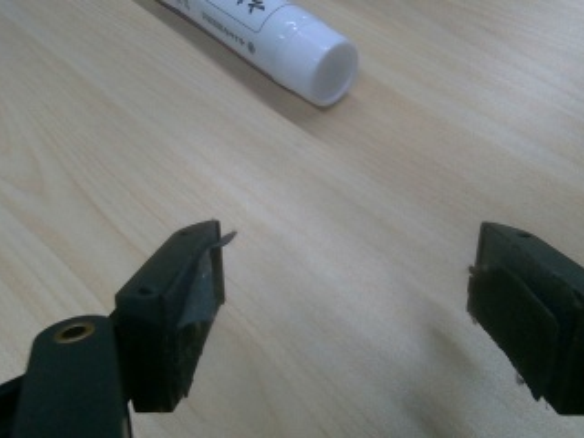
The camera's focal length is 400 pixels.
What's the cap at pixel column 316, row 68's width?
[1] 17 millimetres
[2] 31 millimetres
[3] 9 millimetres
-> 2
